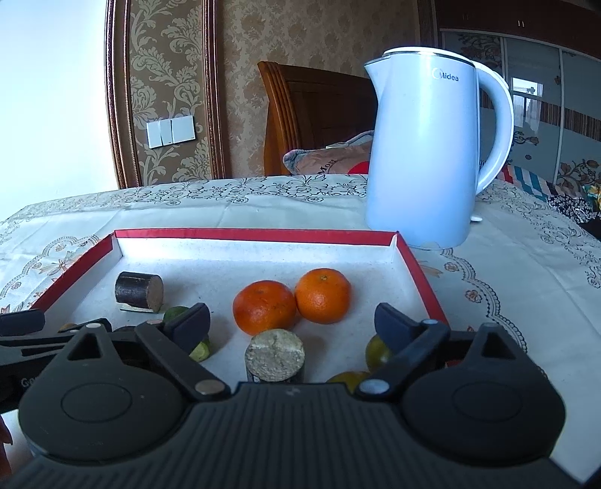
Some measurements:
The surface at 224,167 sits 105.2 centimetres from the camera.
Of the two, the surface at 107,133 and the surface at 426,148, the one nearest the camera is the surface at 426,148.
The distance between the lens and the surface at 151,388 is 5.1 centimetres.
